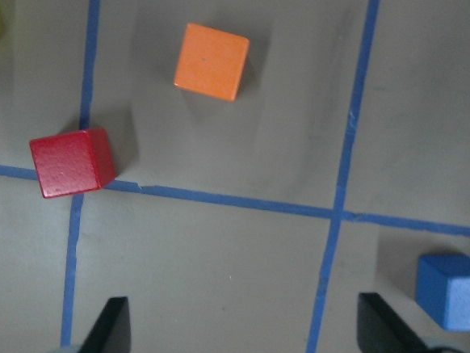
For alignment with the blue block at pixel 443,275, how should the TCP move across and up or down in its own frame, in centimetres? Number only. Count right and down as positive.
[18.7, 4.9]
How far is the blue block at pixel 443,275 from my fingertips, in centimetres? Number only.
24.9
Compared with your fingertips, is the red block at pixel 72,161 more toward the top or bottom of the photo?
top
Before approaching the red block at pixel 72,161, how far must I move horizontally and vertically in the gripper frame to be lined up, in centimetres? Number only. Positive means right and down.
[-12.5, -5.0]
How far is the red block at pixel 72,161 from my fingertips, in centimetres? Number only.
19.7
